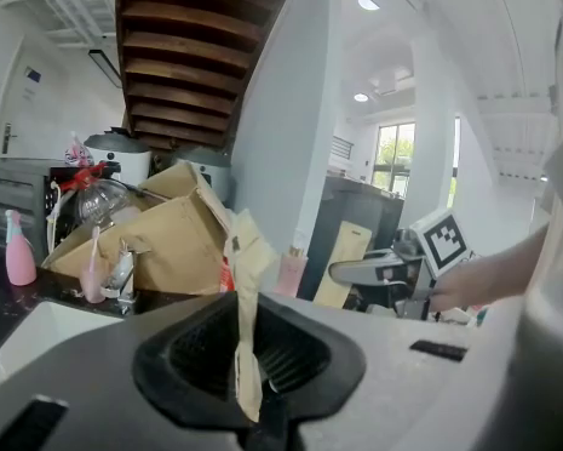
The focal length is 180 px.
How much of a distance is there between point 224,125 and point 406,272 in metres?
2.373

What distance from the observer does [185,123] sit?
1824mm

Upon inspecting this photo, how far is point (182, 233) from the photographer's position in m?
0.403

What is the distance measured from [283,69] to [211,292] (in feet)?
5.019

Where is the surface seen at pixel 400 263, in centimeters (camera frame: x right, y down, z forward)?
(15.8, 5.2, 23.1)

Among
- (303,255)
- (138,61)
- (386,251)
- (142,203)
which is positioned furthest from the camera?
(138,61)

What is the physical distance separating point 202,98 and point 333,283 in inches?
85.40

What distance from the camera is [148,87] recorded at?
4.182ft

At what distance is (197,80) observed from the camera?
4.364 ft

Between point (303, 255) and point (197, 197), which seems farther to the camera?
point (303, 255)

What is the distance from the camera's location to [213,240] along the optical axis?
0.444 m

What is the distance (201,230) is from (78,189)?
0.555m

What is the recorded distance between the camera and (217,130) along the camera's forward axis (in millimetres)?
2074

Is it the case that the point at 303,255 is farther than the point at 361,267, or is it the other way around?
the point at 303,255

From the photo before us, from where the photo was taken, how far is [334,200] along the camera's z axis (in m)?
1.027

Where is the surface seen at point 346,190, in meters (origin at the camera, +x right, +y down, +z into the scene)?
(0.368, -0.187, 1.010)

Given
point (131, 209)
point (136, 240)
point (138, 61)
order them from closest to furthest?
point (136, 240) < point (131, 209) < point (138, 61)

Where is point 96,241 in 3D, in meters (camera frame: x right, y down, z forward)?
(-0.462, 0.056, 0.320)

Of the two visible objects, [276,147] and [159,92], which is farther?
[159,92]

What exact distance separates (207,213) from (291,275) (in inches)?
10.86

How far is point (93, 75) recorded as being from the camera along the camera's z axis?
128.0 cm

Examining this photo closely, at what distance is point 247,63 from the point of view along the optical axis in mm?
1297

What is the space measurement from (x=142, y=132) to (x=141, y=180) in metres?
1.335
